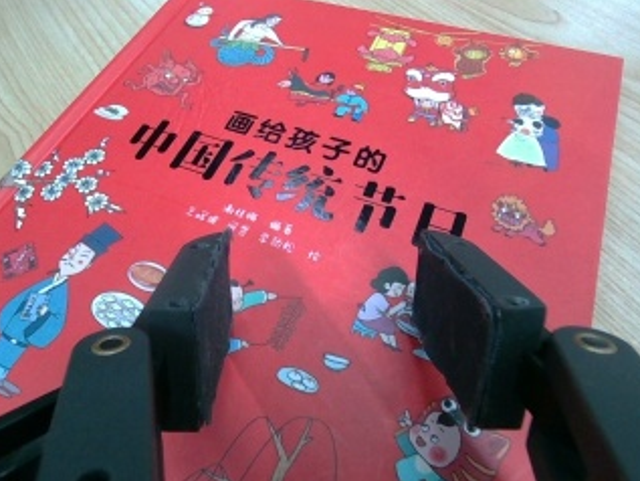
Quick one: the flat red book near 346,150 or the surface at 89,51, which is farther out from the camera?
the surface at 89,51

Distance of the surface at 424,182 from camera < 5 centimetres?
no

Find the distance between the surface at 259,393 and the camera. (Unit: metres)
around 0.102 metres

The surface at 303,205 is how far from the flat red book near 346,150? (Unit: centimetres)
around 2.4 centimetres

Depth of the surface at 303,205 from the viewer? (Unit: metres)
around 0.129 metres

